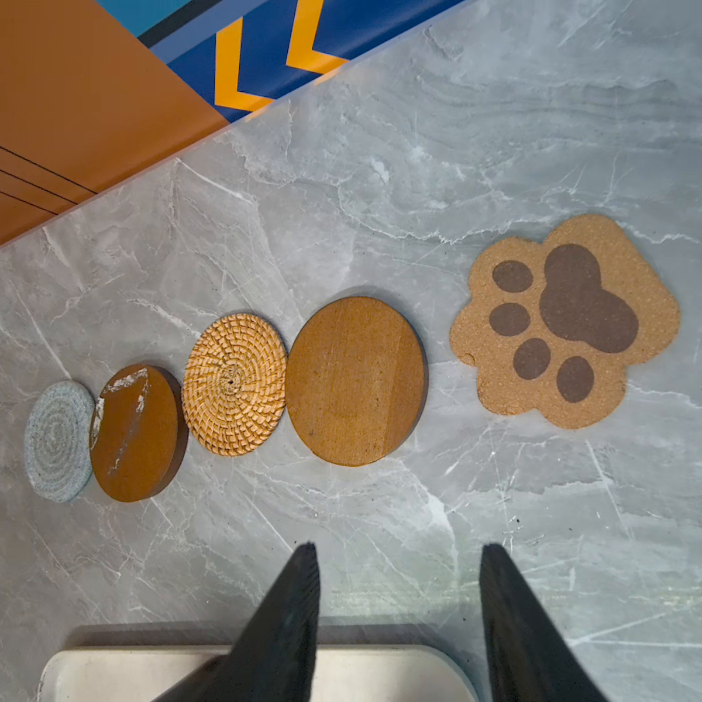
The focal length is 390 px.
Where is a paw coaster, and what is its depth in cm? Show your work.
Position in the image: (565, 322)
Endpoints: (495, 243), (619, 403)
Apparent size = √((619 − 495)² + (403 − 243)²) = 202 px
Real size ≈ 11.6 cm
Distance from the camera = focal length × real size ÷ apparent size = 390 × 11.6 ÷ 202 = 22.4 cm
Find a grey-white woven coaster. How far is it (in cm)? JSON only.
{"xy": [58, 448], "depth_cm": 37.9}
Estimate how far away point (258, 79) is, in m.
0.363
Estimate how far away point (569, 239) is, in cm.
24.1
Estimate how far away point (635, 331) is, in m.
0.221
